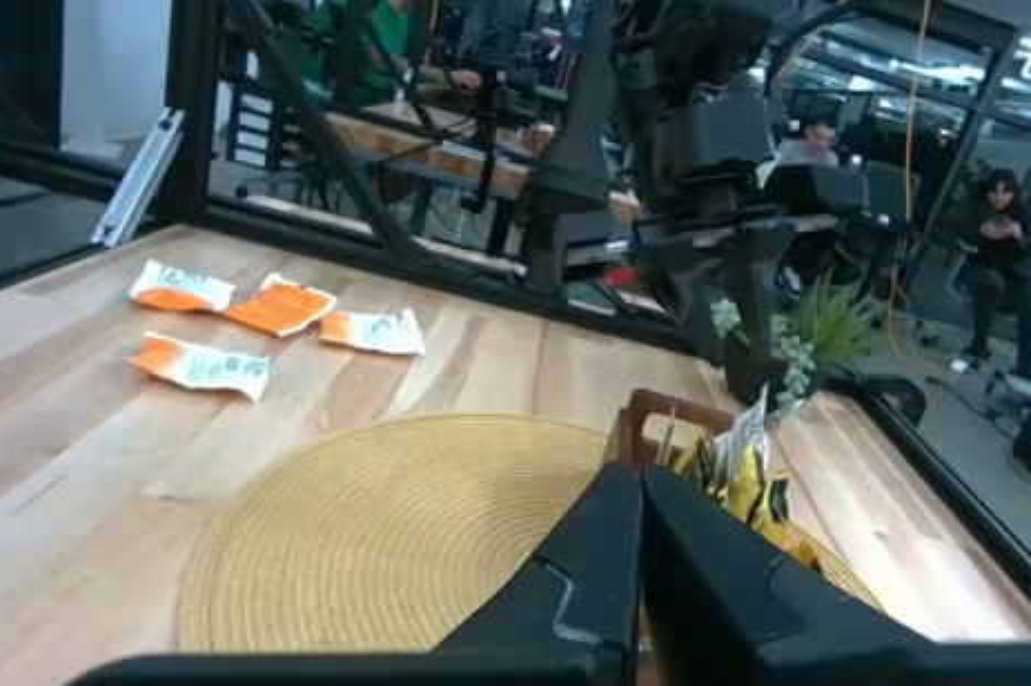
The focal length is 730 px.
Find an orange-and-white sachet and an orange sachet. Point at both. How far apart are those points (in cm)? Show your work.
Orange-and-white sachet: at (192, 364), depth ≈ 46.2 cm
Orange sachet: at (286, 306), depth ≈ 56.8 cm
Difference across the image ≈ 5.1 cm
Depth difference = 56.8 − 46.2 = 10.6 cm
Distance = √(difference across the image² + depth difference²) = √(5.1² + 10.6²) = 11.8 cm
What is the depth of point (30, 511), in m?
0.309
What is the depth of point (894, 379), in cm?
76.9
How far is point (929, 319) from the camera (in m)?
4.025
